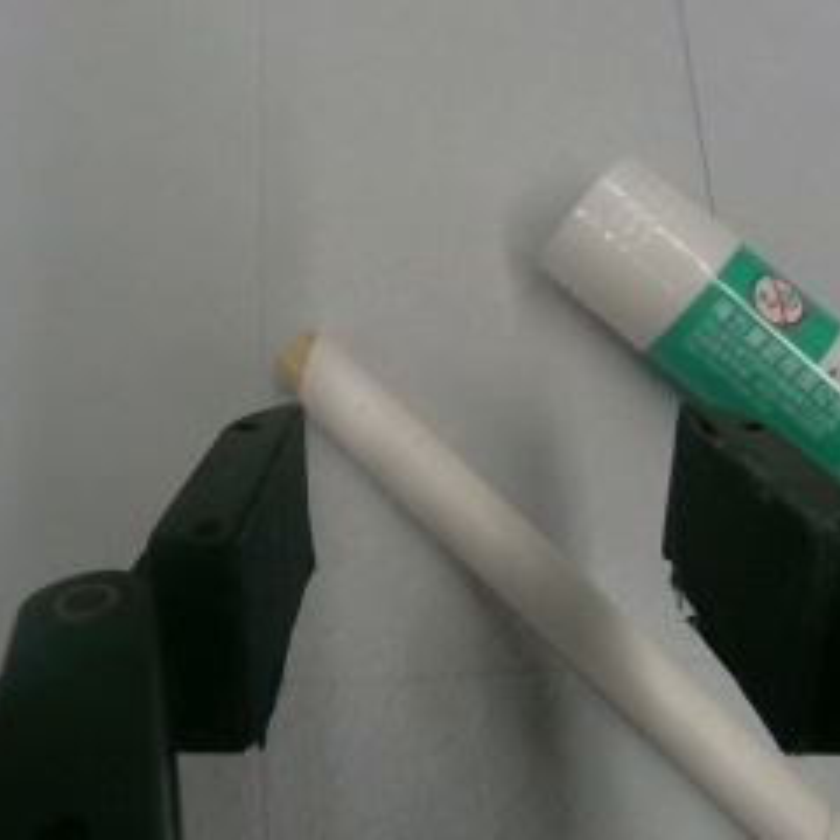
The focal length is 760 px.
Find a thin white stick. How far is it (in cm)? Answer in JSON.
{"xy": [505, 540], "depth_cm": 13.1}
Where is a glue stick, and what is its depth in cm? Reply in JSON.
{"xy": [806, 362], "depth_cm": 12.5}
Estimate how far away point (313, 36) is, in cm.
16.2
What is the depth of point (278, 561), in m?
0.086
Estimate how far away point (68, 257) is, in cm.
14.9
